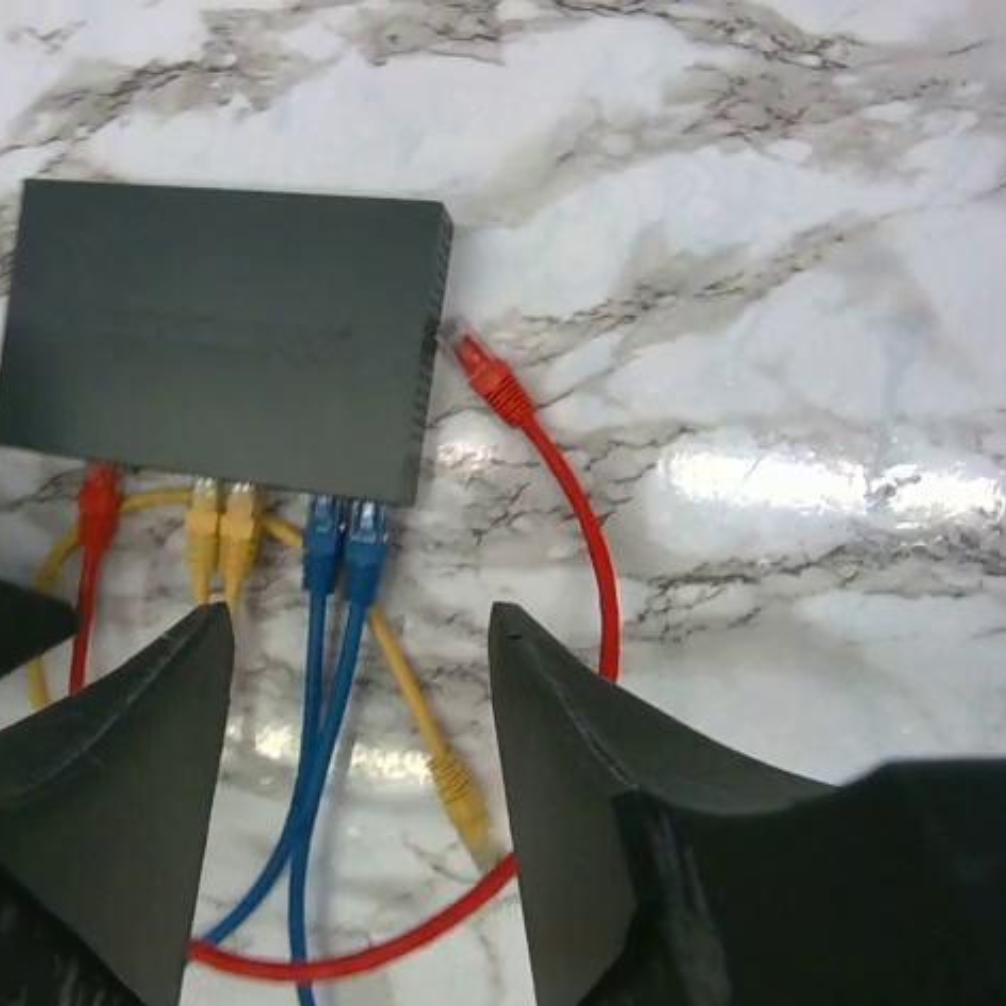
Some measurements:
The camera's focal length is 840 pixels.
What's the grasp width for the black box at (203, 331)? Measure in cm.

Around 9.7 centimeters across.

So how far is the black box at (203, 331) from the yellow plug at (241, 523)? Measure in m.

~0.067 meters

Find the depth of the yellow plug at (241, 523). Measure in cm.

29.2 centimeters, roughly.

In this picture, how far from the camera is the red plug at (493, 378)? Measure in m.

Somewhere near 0.279 meters.

